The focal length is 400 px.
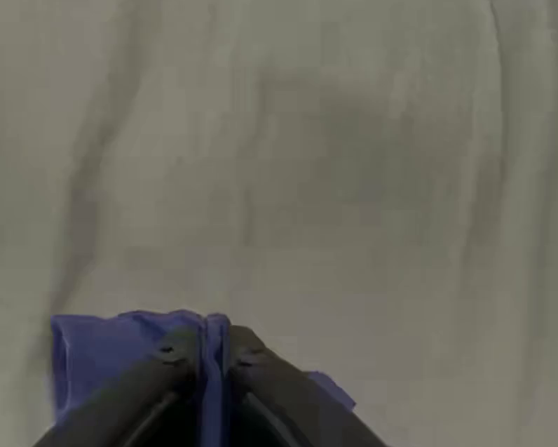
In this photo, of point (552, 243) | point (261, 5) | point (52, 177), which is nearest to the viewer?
point (52, 177)

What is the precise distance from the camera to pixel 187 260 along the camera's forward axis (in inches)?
6.76

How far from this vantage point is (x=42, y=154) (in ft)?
0.577

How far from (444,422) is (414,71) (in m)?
0.191

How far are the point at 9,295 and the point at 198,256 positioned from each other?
91mm

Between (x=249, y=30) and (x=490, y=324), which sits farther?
(x=249, y=30)

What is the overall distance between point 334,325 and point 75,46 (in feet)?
0.687

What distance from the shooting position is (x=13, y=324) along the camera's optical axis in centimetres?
15.1

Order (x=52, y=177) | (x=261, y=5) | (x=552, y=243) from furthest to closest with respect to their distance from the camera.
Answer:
1. (x=261, y=5)
2. (x=552, y=243)
3. (x=52, y=177)

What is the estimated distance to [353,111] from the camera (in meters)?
0.208

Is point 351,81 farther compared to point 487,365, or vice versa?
point 351,81

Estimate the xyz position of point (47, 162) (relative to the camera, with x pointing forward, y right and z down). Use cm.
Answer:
(17.5, -11.6, -2.8)

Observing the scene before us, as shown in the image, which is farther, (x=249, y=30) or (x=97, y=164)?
(x=249, y=30)

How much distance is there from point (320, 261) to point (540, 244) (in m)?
0.131

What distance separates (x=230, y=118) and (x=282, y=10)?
9.1 cm

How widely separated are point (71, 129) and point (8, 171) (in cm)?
4.0

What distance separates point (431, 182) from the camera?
0.659 feet

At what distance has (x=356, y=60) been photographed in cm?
22.1

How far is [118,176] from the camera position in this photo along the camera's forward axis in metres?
0.179

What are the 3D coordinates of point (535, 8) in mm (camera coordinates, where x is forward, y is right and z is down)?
(276, 239, -174)

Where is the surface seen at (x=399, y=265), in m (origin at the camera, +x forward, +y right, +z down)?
(0.185, 0.057, 0.021)

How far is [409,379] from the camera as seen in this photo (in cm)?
16.8

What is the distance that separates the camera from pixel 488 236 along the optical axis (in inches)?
7.70
